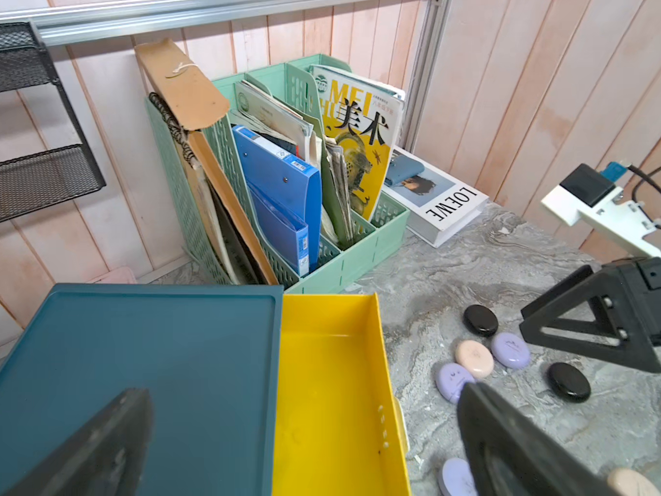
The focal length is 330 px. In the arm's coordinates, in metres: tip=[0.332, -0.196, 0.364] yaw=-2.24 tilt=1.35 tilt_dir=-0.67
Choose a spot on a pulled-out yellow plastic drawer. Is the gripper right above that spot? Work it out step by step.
Pulled-out yellow plastic drawer: pixel (340, 436)
Going straight down, the gripper lands: below the image
Offset right in the image ≈ 0.027 m
Offset up in the image ≈ 0.052 m
Image right, in the arm's axes = (cos(yaw), sin(yaw)) = (cos(-2.24), sin(-2.24)) = (-0.620, -0.784)
Image up, in the arm's axes = (-sin(yaw), cos(yaw)) = (0.784, -0.620)
Move = offset right × image right + offset up × image up = 0.027 × (-0.620, -0.784) + 0.052 × (0.784, -0.620) = (0.024, -0.053) m
New position = tip + move = (0.332, -0.196) + (0.024, -0.053) = (0.356, -0.249) m
Length of the move = √(0.024² + (-0.053)²) = 0.058 m
Lined up (within 0.02 m)? 0.058 ≥ 0.02, so no
